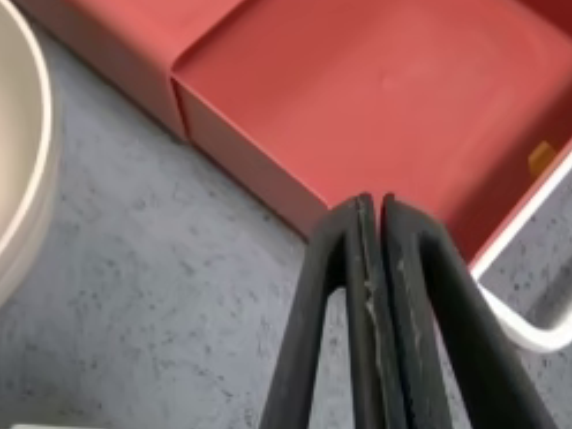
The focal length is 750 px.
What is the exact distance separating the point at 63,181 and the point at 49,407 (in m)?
0.118

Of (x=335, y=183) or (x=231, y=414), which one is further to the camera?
(x=335, y=183)

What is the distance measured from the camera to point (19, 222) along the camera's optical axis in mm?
279

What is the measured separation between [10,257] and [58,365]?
0.294 feet

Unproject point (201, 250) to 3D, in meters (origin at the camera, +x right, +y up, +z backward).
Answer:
(-0.042, -0.018, -0.378)

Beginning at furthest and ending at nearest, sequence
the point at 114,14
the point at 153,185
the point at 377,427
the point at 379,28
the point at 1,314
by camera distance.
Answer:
the point at 379,28, the point at 153,185, the point at 1,314, the point at 114,14, the point at 377,427

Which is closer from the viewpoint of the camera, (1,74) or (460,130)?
(1,74)

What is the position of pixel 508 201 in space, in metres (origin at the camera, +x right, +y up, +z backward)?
(0.116, 0.006, -0.384)

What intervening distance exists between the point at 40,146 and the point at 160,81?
0.062 m

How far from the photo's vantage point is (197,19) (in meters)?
0.339

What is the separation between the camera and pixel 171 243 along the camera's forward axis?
380 millimetres

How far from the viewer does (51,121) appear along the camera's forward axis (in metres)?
0.298

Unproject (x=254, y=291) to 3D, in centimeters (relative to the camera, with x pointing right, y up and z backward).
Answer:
(-1.5, -3.9, -36.9)

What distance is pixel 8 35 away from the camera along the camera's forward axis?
32.9 cm

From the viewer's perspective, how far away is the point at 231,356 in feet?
1.168

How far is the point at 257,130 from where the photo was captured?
398mm

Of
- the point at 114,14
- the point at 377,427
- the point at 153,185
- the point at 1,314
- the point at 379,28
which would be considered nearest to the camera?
the point at 377,427

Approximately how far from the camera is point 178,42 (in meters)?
0.332

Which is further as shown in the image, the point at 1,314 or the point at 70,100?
the point at 70,100

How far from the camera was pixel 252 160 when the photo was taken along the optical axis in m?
0.342

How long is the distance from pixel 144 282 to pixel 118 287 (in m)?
0.013

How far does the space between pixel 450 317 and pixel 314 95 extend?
315 mm

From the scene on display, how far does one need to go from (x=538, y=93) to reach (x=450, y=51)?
54 mm
